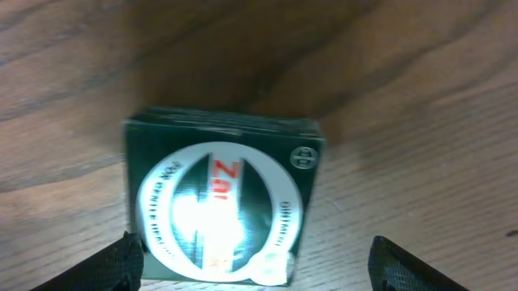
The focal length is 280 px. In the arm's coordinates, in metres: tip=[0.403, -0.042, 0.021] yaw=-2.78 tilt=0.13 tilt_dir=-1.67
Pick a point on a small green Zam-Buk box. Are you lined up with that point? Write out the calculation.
Small green Zam-Buk box: pixel (221, 165)
Going straight down, the gripper lands at: (253, 245)
Error right in the image ≈ -0.011 m
Error up in the image ≈ 0.031 m
Image right, in the arm's axes = (cos(yaw), sin(yaw)) = (cos(-2.78), sin(-2.78)) = (-0.935, -0.354)
Image up, in the arm's axes = (-sin(yaw), cos(yaw)) = (0.354, -0.935)
Move = error right · image right + error up · image up = -0.011 · (-0.935, -0.354) + 0.031 · (0.354, -0.935) = (0.021, -0.025) m
Goal = tip + move = (0.403, -0.042) + (0.021, -0.025) = (0.424, -0.067) m
Length of the move = √(0.021² + (-0.025)²) = 0.033 m
Lined up (within 0.02 m)? 0.033 ≥ 0.02, so no
